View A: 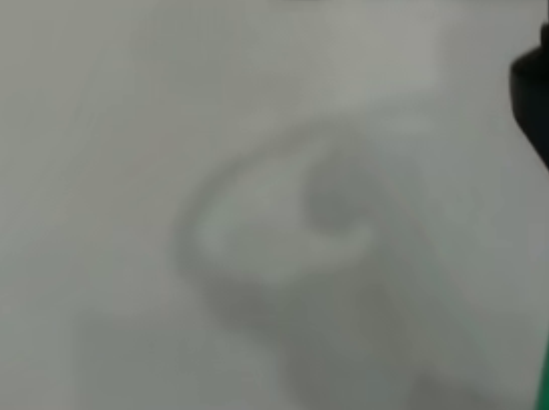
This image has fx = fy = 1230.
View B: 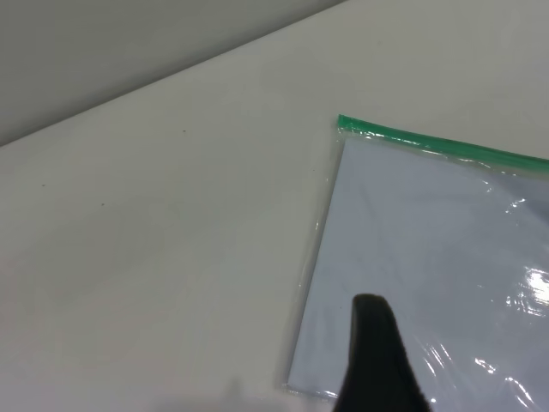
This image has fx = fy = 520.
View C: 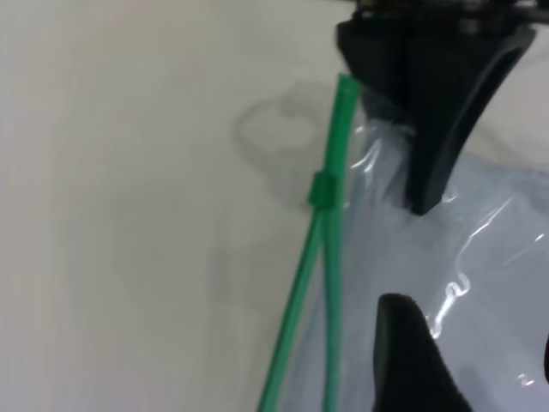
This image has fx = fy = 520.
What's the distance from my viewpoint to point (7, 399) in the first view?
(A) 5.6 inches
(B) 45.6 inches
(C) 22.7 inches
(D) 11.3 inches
D
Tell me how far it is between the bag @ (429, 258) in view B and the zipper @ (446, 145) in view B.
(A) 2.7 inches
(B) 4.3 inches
B
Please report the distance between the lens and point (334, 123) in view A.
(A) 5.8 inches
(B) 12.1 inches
B
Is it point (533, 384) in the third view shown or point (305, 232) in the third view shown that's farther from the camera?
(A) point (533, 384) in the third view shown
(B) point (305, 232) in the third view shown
B
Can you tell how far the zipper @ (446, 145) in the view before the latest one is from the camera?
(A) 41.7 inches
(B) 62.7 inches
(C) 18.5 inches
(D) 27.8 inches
C
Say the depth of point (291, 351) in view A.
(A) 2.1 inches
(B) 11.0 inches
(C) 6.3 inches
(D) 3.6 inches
B
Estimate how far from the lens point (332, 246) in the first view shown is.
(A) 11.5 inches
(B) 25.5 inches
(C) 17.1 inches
A
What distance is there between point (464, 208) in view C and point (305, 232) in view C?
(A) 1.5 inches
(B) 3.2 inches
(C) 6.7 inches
B
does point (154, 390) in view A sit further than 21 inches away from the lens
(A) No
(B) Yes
A
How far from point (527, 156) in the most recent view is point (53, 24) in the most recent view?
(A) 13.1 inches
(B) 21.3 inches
A
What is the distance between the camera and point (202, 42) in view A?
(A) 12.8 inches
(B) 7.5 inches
A
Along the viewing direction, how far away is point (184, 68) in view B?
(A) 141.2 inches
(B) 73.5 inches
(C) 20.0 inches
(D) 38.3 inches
C
